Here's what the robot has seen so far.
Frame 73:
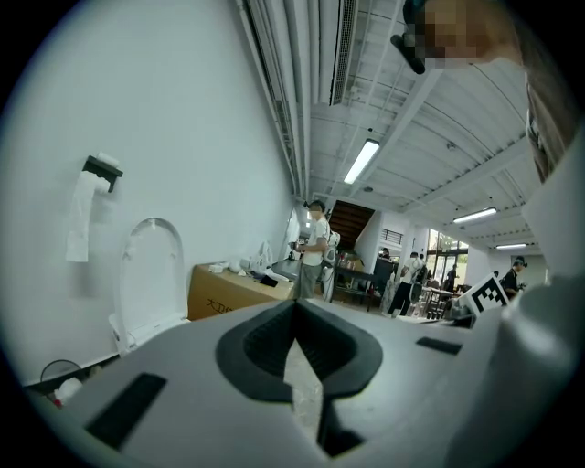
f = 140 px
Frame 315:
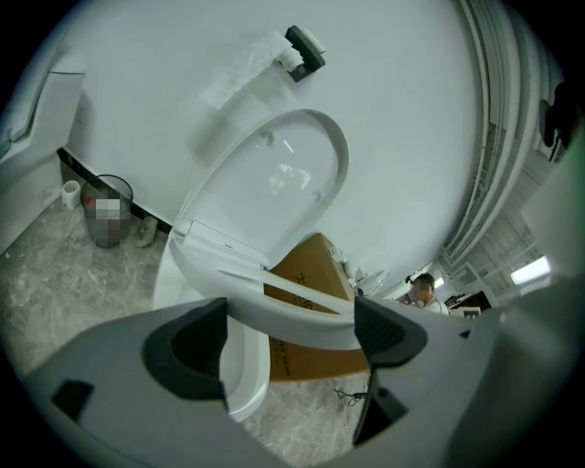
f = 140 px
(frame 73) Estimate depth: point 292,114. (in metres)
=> 1.34 m.
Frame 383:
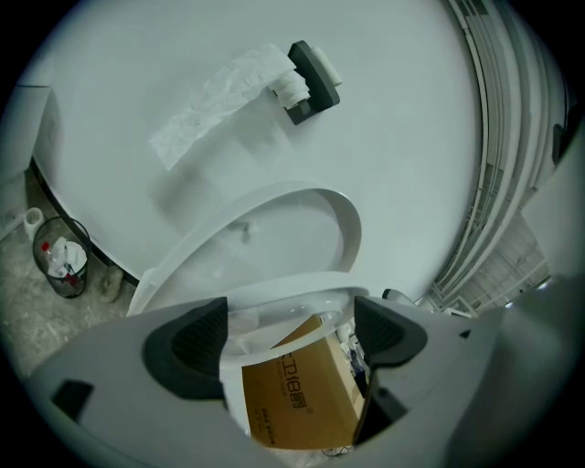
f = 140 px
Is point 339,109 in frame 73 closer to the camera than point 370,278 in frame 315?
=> Nope.
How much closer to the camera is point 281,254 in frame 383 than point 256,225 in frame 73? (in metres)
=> 1.81 m.
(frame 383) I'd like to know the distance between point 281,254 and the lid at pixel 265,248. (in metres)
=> 0.04 m.
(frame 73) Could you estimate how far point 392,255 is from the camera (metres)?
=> 3.39 m.
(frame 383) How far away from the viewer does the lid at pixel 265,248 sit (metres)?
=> 0.24 m.
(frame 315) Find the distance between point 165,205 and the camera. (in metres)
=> 0.56 m.
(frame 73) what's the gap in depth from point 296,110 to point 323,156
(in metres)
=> 1.16 m.
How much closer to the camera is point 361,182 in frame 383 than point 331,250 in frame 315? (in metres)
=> 0.38 m.
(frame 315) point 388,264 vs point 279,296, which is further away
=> Point 388,264.
